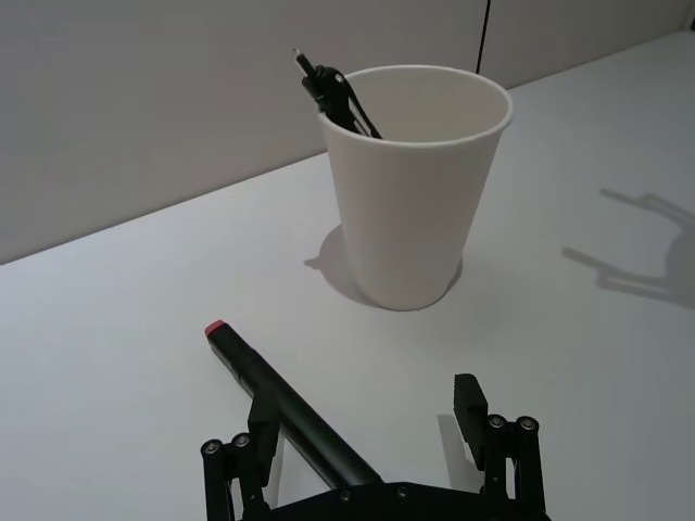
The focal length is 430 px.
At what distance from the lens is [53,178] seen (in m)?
0.280

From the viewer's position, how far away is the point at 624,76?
51.9 centimetres

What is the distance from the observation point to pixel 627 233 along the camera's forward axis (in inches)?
11.81

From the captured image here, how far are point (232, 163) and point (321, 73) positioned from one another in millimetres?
190

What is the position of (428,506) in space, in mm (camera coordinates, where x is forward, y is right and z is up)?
(111, 21, -66)

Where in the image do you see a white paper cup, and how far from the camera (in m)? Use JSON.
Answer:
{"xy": [413, 206], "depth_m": 0.195}

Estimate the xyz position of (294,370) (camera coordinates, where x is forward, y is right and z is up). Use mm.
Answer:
(220, -28, -60)

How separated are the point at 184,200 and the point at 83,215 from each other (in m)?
0.073

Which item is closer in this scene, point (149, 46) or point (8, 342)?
point (8, 342)

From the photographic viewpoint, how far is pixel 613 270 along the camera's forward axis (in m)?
0.269

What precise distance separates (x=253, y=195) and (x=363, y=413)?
0.208 meters

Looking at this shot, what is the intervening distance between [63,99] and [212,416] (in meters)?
0.211

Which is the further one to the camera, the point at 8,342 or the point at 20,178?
the point at 20,178

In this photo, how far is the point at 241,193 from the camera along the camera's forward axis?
1.144 feet

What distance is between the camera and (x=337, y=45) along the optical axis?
1.114 feet

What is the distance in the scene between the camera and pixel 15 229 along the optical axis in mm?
284

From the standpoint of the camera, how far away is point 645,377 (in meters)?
0.208

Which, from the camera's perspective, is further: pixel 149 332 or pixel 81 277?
pixel 81 277
